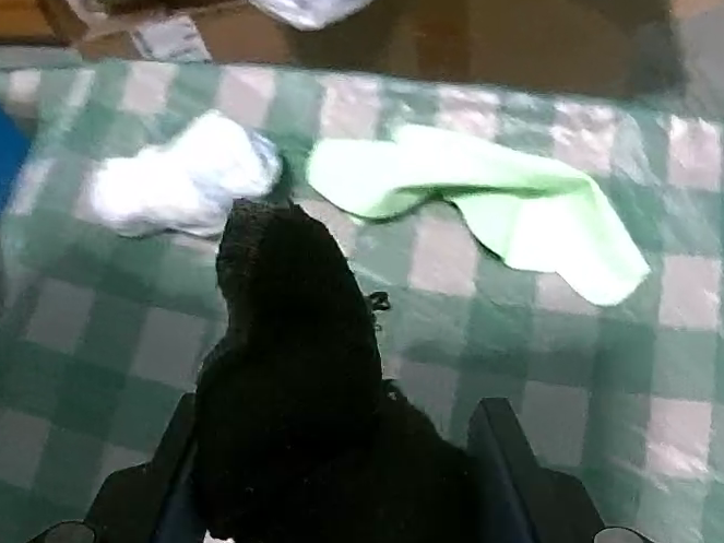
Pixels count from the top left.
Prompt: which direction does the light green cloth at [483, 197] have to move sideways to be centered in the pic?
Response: Left.

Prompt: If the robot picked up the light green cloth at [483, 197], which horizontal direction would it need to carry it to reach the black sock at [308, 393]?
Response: Left.

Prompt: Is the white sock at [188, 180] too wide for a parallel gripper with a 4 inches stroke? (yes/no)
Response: No.

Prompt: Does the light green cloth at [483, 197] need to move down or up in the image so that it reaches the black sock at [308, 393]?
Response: Down.

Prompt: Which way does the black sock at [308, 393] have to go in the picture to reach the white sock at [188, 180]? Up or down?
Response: Up.

